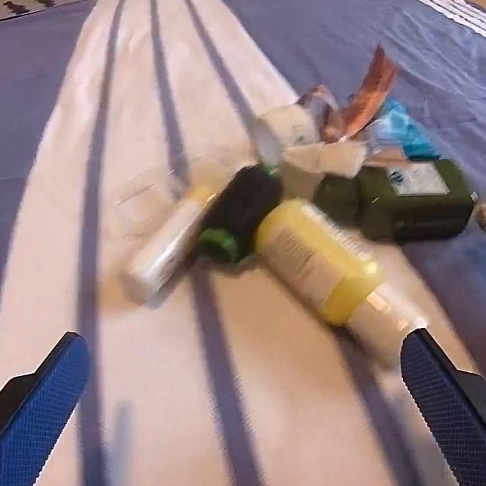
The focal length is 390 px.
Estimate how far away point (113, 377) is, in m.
0.140
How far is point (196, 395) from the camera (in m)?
0.137
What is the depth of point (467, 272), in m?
0.176
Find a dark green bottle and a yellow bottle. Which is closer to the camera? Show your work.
Dark green bottle: pixel (408, 202), depth: about 18.1 cm
Yellow bottle: pixel (334, 273), depth: about 15.0 cm
Compare the depths: 15.0 < 18.1
Closer: yellow bottle
